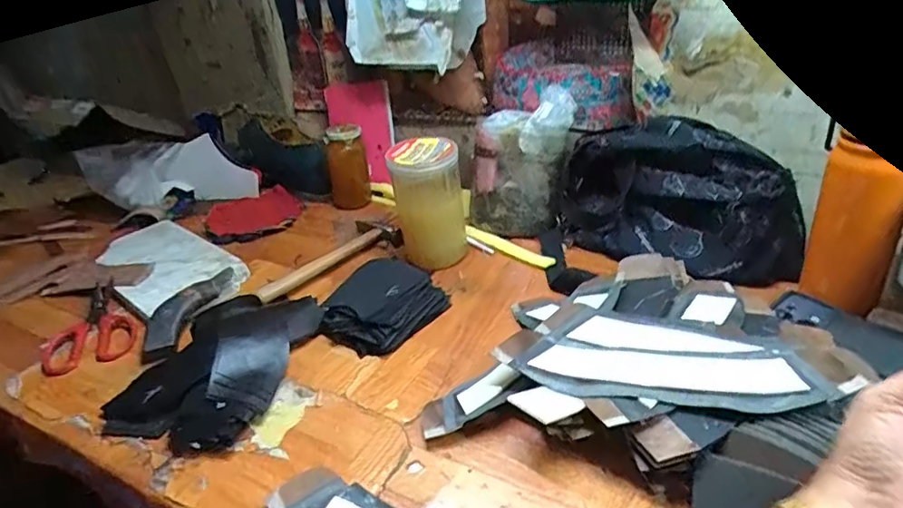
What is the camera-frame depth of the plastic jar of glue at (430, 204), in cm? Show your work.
Opposite edges: (419, 137), (436, 270)
Physical size across the view ≈ 18.8 cm
Apparent size = √((436 − 419)² + (270 − 137)²) = 134 px
Focal length ≈ 550 px
Distance = focal length × physical size / apparent size = 550 × 18.8 / 134 = 77.2 cm
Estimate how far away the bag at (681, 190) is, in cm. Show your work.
Opposite edges: (560, 179), (805, 233)
Physical size across the view ≈ 33.5 cm
Apparent size = √((805 − 560)² + (233 − 179)²) = 251 px
Distance = focal length × physical size / apparent size = 550 × 33.5 / 251 = 73.4 cm
